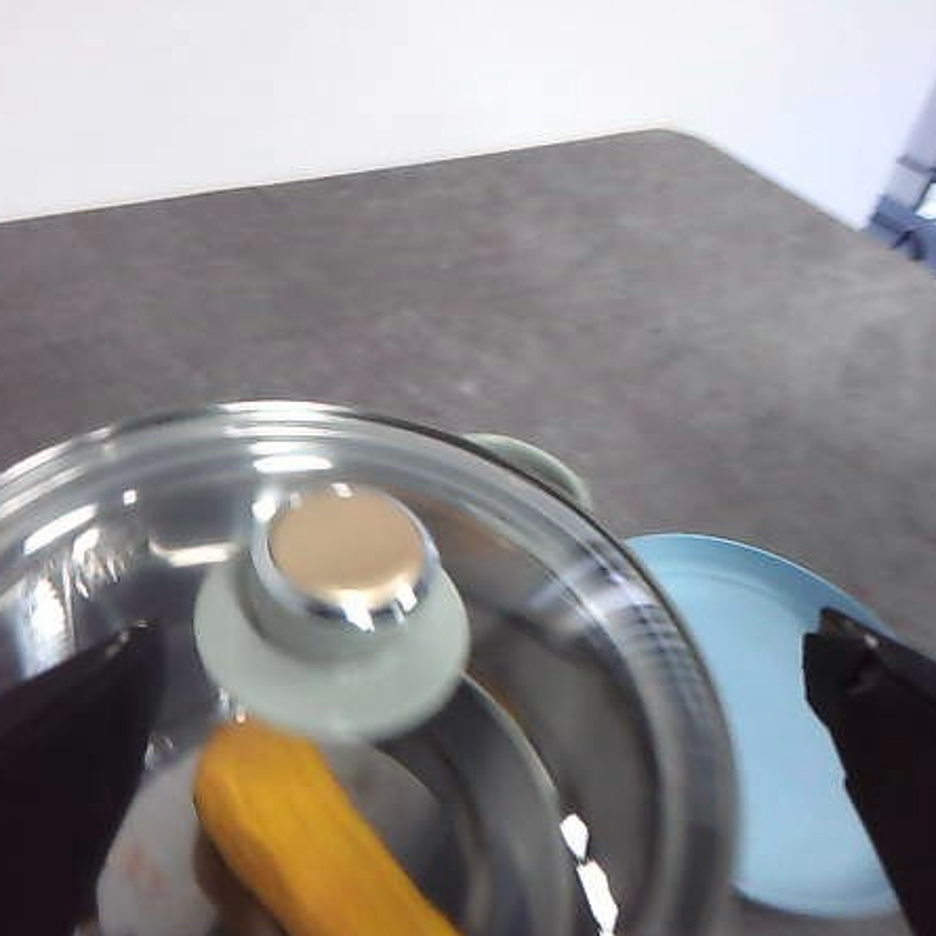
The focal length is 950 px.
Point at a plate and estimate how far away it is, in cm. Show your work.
Position in the image: (749, 602)
Opposite edges: (745, 546), (859, 916)
Span in pixels = √((859 - 745)² + (916 - 546)²) = 387 px
Real span ≈ 19.4 cm
Distance from the camera = focal length × real span / span in pixels = 950 × 19.4 / 387 = 47.6 cm
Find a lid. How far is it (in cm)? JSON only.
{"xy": [352, 577], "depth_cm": 23.5}
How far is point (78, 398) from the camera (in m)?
0.54
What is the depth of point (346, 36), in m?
0.74
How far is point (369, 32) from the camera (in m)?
0.75
